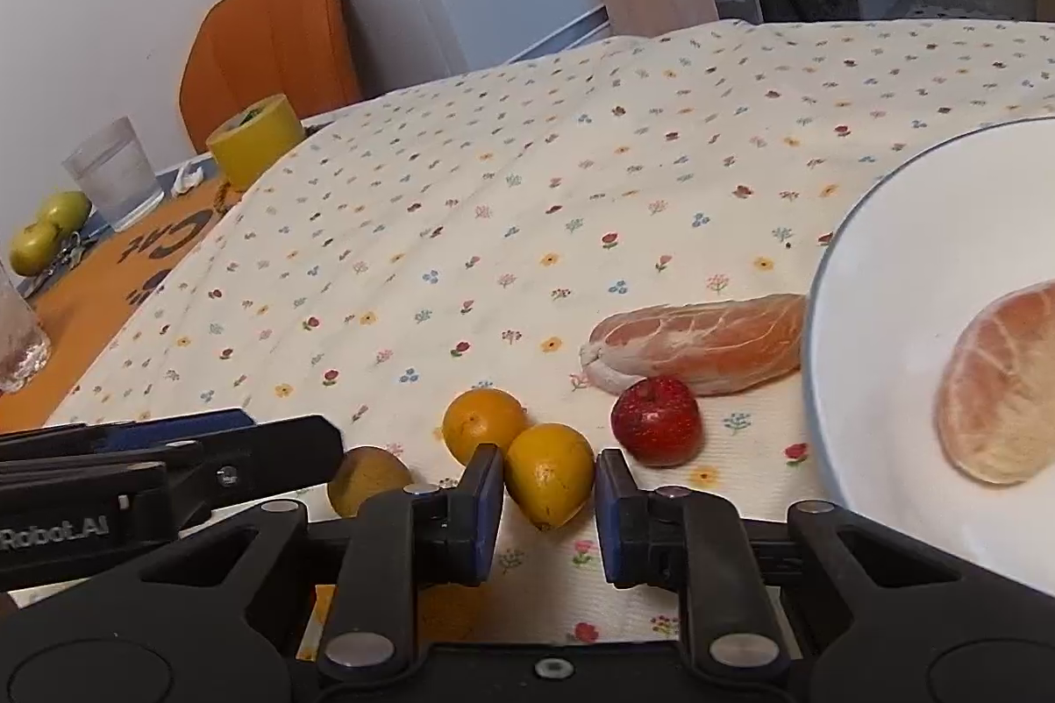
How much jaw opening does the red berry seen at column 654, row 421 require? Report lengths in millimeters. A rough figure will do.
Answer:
24 mm
